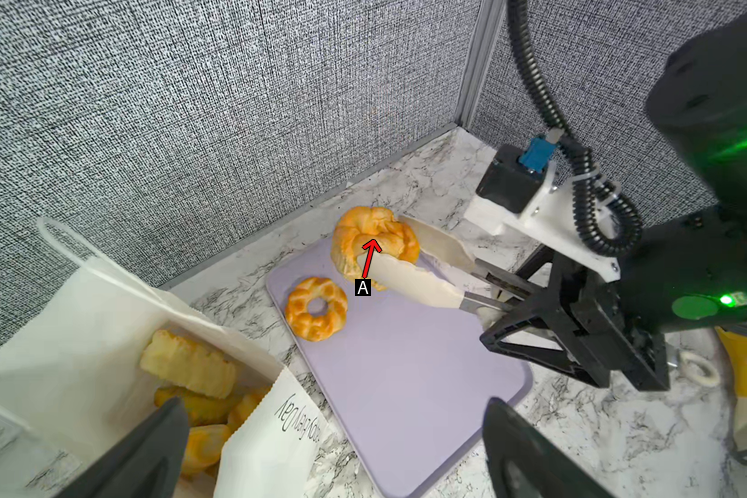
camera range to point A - 26.7 centimeters
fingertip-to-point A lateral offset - 4.1 centimeters right
